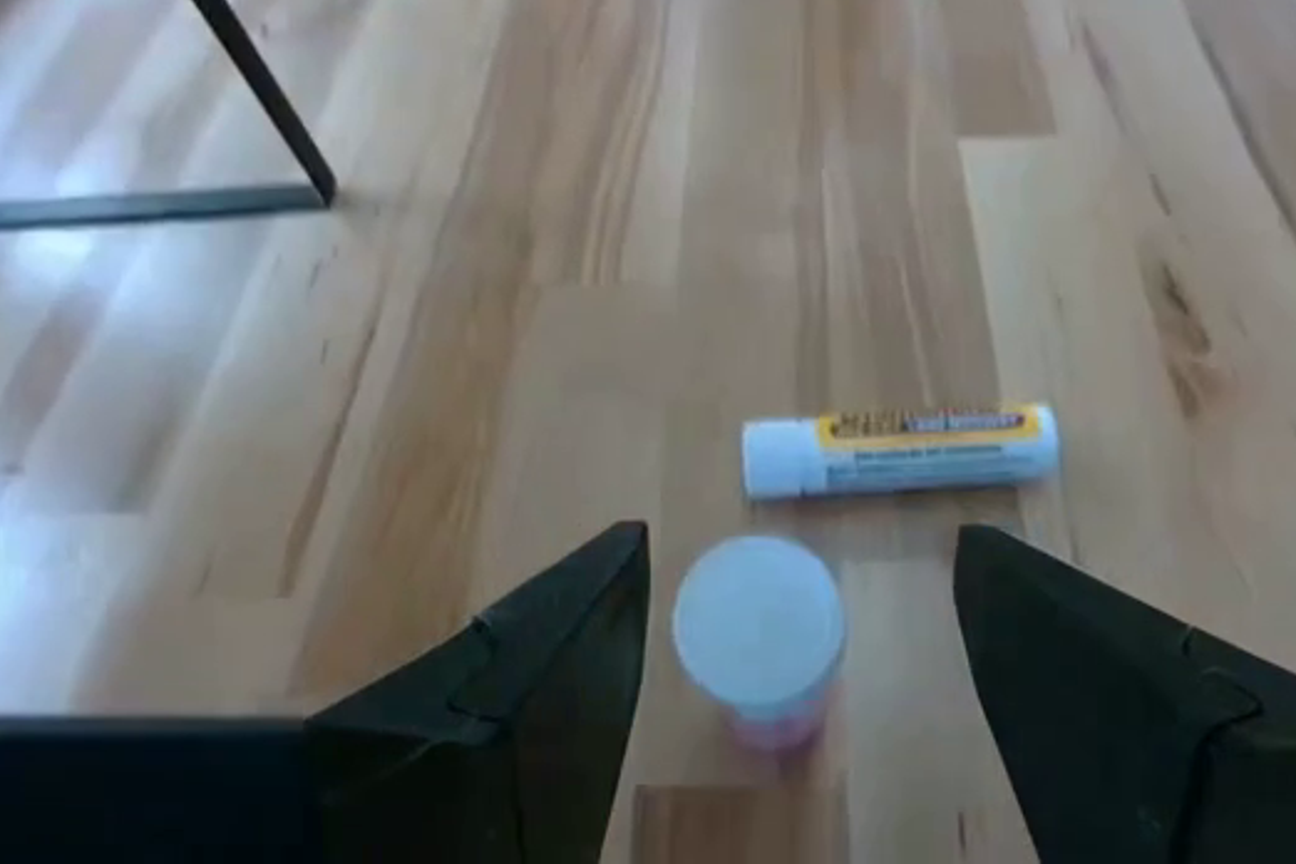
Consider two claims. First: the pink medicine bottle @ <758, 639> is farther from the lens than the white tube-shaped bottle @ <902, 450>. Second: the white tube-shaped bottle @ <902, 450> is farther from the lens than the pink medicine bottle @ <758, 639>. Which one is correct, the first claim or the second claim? The second claim.
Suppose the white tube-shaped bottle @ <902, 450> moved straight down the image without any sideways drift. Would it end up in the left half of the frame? No.
